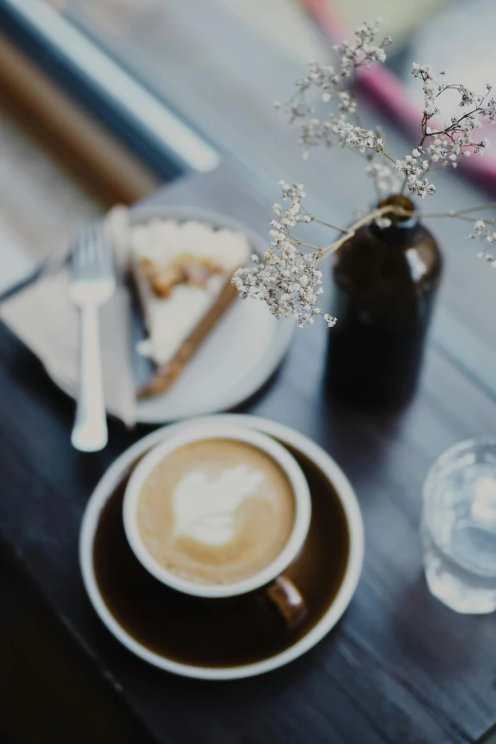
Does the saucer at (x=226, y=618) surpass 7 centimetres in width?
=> Yes.
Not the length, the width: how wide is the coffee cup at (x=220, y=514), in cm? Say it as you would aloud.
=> Ten centimetres.
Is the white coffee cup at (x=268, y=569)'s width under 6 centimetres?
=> No.
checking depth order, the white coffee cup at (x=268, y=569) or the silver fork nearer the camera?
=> The white coffee cup.
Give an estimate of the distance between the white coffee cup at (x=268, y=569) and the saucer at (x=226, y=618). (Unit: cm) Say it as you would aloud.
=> Five centimetres.
